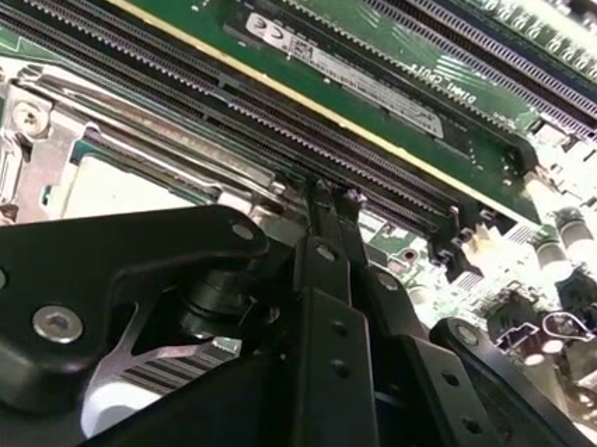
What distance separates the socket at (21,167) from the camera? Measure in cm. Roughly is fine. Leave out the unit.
15
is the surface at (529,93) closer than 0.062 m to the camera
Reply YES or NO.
NO
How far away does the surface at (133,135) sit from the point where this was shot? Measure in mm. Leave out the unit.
148
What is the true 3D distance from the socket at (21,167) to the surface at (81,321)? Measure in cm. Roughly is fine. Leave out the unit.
10
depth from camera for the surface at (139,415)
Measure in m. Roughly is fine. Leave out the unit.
0.07
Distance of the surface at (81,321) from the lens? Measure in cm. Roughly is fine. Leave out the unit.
7
